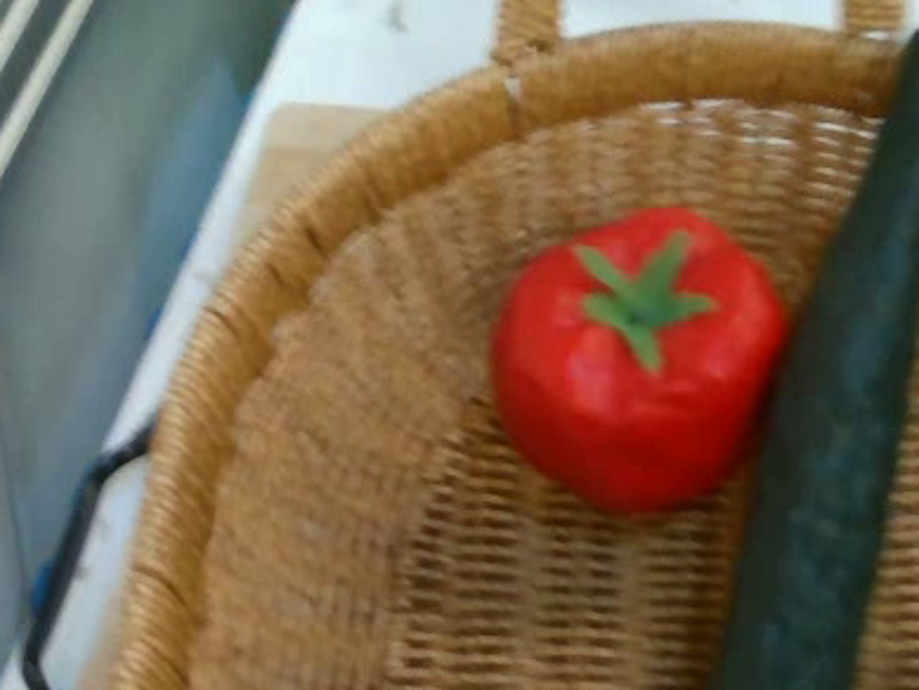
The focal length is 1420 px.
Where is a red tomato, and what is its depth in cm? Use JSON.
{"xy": [639, 334], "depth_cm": 35.1}
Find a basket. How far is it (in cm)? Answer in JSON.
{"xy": [355, 570], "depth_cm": 39.0}
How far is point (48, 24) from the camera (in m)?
0.605
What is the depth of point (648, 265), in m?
0.356
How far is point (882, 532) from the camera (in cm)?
33.9
